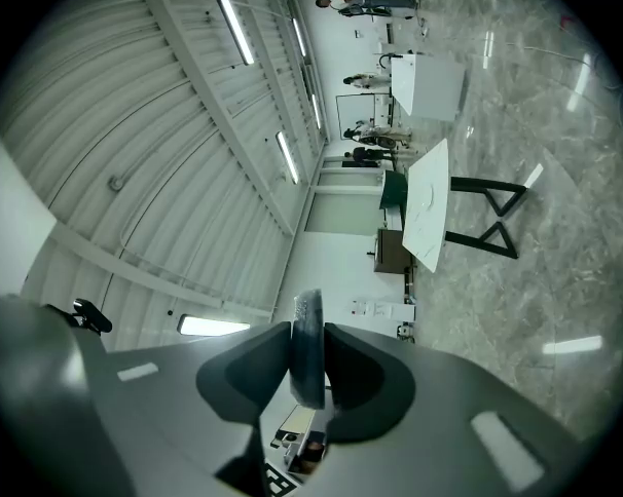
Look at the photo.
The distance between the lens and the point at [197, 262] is 1.72 m.
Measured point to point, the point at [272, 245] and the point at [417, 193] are 3.03 m apart.
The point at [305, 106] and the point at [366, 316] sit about 6.06 m from each other.
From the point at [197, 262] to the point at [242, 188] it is 1.36 m.
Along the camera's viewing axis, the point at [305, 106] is 3.84 m out.
